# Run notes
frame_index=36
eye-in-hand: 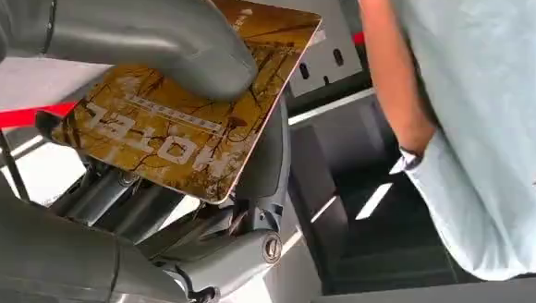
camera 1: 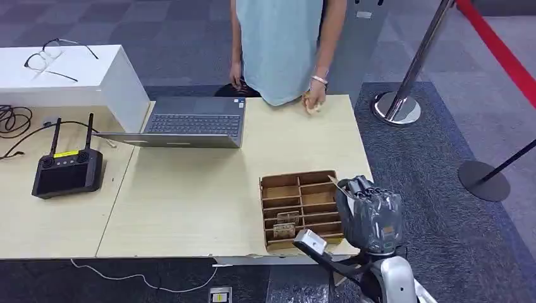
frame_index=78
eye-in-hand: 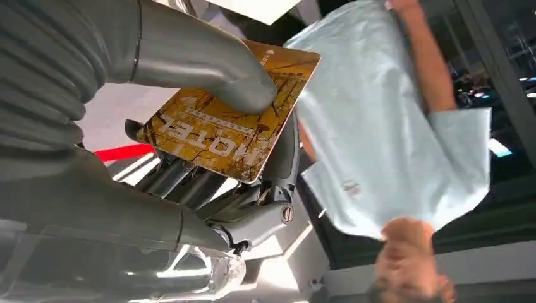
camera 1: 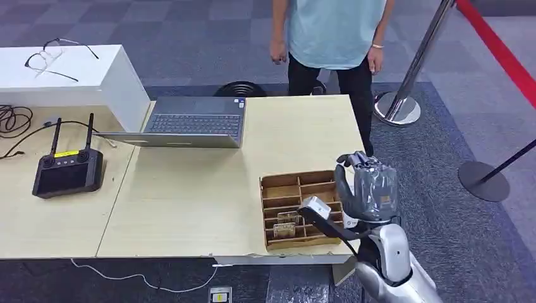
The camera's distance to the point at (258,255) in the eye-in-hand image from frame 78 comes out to 3.307 m.
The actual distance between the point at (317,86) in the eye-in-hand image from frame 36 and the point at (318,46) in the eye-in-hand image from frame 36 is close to 0.113 m.
